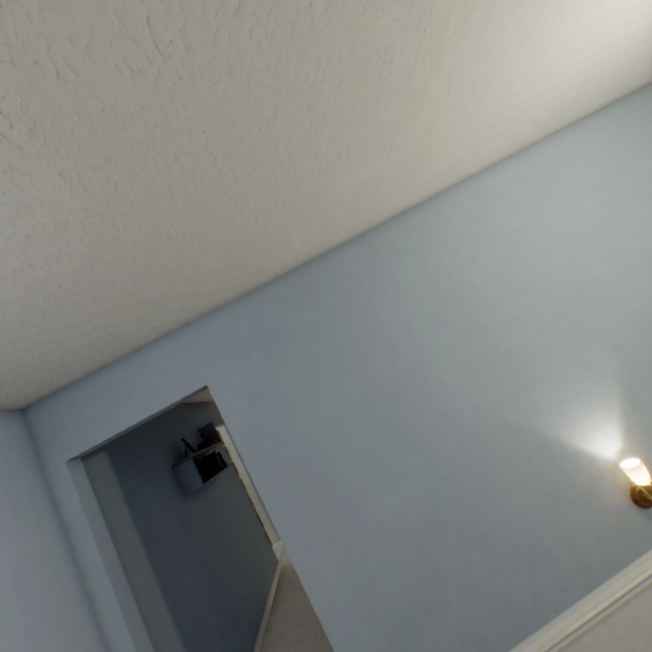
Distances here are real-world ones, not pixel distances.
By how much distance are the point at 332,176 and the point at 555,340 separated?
5.65ft

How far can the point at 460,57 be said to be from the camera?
46.9 inches

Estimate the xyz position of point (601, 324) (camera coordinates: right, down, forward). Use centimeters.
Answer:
(176, -1, 208)

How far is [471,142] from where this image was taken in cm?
183

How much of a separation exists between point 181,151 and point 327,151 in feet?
1.85

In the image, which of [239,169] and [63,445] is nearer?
[239,169]

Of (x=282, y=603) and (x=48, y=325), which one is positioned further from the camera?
(x=282, y=603)

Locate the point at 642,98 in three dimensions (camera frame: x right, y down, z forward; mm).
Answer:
(2375, -1709, 2447)

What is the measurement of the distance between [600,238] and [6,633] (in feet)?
12.4

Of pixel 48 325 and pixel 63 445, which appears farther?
pixel 63 445

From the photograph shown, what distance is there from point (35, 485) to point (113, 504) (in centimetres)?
59

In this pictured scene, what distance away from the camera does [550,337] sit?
6.77 ft

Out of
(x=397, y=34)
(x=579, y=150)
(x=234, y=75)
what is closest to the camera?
(x=234, y=75)

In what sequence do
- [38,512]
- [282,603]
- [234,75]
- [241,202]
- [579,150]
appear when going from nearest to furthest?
[234,75]
[241,202]
[38,512]
[579,150]
[282,603]

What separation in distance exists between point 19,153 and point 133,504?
251 centimetres

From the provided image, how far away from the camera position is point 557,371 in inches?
79.4

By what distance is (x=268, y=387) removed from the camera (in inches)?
78.4

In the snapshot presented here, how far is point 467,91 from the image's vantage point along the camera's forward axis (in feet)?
4.56

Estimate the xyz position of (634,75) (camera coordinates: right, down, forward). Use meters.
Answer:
(2.06, -1.67, 2.18)

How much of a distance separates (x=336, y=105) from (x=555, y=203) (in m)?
1.95

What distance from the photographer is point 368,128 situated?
128cm

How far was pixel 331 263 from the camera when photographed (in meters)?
2.16

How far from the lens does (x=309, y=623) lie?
9.68 feet
